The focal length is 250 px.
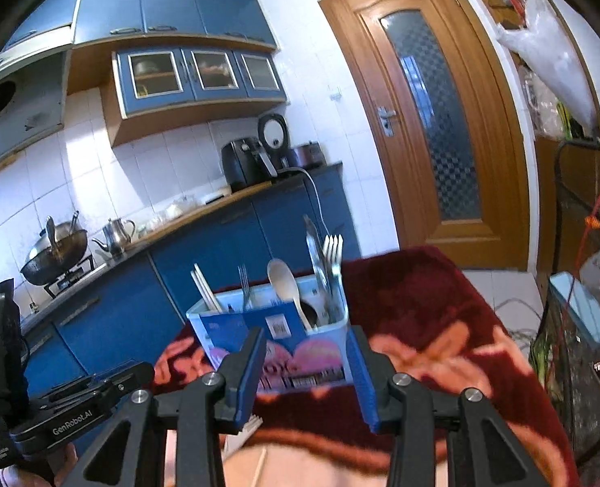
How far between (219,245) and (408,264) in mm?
649

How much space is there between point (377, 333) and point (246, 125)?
169.0 centimetres

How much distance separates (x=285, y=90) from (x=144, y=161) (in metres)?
1.032

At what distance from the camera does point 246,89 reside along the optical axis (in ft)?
4.041

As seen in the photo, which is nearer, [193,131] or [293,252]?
[293,252]

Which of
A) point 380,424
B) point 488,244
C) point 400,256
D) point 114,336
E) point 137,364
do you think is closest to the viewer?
point 380,424

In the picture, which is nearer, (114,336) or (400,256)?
(400,256)

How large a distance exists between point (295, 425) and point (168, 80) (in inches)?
52.23

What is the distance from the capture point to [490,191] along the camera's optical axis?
41.09 inches

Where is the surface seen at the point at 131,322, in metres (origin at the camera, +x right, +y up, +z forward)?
(-0.503, -0.219, 0.587)

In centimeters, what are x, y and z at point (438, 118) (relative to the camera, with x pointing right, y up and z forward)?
(73.0, 69.3, 106.2)

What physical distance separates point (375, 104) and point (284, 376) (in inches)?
56.12

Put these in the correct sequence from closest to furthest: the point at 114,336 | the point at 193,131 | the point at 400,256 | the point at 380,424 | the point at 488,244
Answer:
the point at 380,424, the point at 400,256, the point at 114,336, the point at 488,244, the point at 193,131

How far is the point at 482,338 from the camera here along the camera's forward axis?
237mm

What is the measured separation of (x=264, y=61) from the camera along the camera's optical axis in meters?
1.350

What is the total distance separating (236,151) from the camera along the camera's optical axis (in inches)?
46.86

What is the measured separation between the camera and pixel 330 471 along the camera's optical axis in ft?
0.487

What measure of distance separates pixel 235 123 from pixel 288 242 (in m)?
0.988

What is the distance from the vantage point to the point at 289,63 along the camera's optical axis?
1.381 meters

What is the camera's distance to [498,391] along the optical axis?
0.152 meters

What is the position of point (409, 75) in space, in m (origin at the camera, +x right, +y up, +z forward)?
(0.579, 0.938, 1.034)

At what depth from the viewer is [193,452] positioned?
0.135 ft

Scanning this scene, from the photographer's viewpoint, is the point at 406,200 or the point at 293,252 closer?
the point at 293,252
